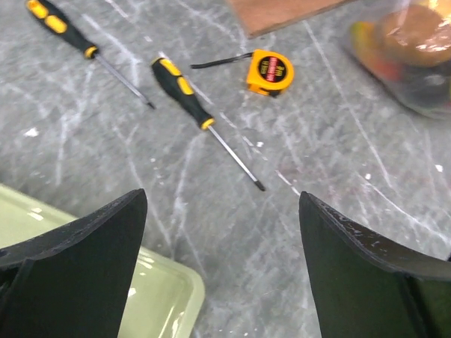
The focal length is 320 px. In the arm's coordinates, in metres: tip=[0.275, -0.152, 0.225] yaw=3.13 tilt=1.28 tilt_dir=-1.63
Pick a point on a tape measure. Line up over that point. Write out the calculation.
Tape measure: at (270, 74)
Spot straight below the gripper: (200, 250)
Gap right in the picture ≈ 0.075 m
Gap up in the picture ≈ 0.213 m
Picture right, in the arm's axes = (cos(yaw), sin(yaw)) = (cos(3.13), sin(3.13)) = (-1.000, 0.012)
Picture up, in the arm's axes = (-sin(yaw), cos(yaw)) = (-0.012, -1.000)
Move = gap right × picture right + gap up × picture up = 0.075 × (-1.000, 0.012) + 0.213 × (-0.012, -1.000) = (-0.078, -0.212) m
New position = tip + move = (0.275, -0.152) + (-0.078, -0.212) = (0.197, -0.364) m
Distance to move = √((-0.078)² + (-0.212)²) = 0.226 m
Lined up to begin with (within 0.02 m)? 0.226 ≥ 0.02, so no
